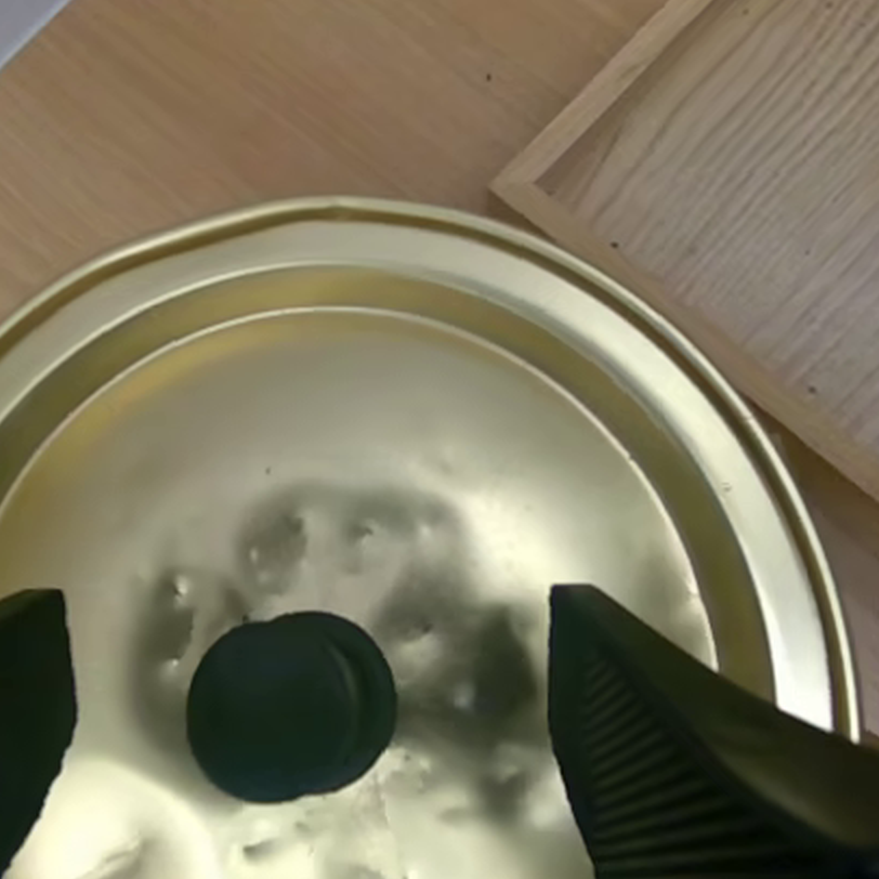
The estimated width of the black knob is 2 centimetres.
